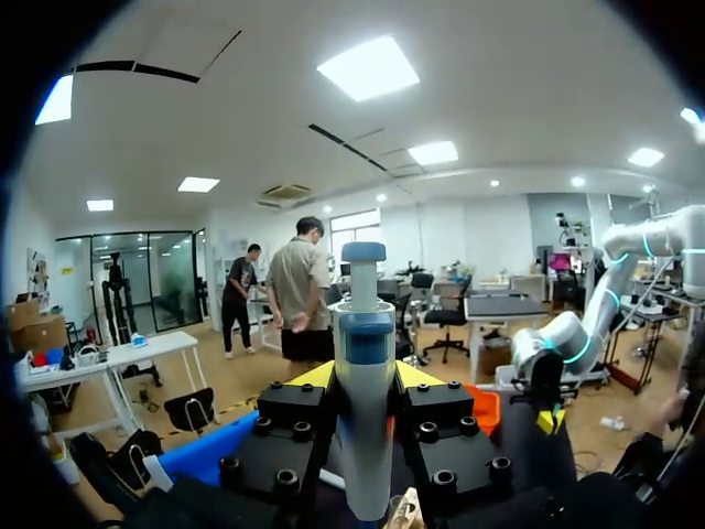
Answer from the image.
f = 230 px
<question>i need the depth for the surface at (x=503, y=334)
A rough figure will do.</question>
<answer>8 feet</answer>
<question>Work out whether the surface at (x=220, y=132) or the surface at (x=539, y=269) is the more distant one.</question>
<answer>the surface at (x=539, y=269)</answer>
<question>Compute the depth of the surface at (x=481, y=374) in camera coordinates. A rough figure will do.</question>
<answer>7 feet</answer>
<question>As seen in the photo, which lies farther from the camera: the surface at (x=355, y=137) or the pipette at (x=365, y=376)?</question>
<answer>the surface at (x=355, y=137)</answer>
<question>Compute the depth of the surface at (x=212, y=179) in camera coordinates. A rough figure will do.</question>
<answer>9 feet</answer>
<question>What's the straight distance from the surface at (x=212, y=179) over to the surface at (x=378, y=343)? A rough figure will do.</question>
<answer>12 feet</answer>
